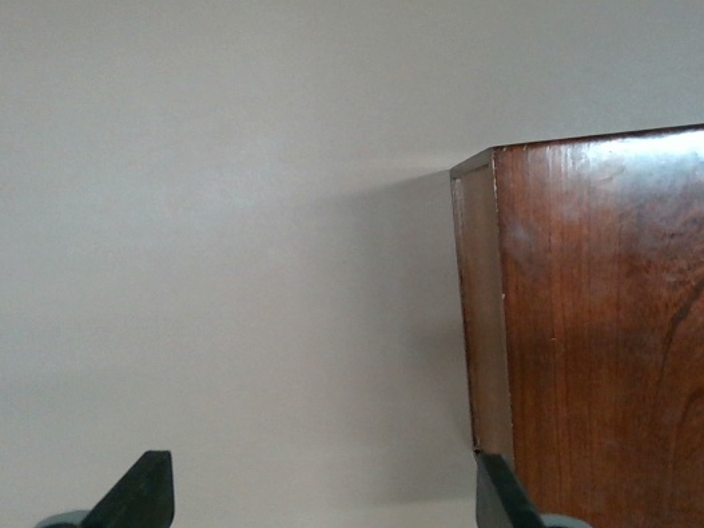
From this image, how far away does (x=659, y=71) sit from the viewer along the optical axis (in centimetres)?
57.5

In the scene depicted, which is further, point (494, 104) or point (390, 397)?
point (390, 397)

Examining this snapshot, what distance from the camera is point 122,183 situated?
2.004 feet

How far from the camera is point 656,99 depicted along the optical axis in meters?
0.578

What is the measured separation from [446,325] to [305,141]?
27.0 centimetres

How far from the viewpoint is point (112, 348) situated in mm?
631

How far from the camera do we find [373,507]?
25.11 inches

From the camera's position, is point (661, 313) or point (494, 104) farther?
point (494, 104)

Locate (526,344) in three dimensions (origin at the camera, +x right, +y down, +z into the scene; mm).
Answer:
(136, 62, 399)

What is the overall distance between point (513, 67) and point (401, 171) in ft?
0.551

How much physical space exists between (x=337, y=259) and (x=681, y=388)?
1.190 feet

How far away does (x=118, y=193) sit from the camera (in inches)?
24.09

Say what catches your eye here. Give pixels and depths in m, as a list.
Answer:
- box [632,346]: 0.395 m

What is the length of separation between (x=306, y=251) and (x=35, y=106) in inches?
14.01

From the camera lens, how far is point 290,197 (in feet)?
1.983

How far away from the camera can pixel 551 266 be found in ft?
1.287

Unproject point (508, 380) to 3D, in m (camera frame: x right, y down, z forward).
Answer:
(0.124, 0.092, 0.404)
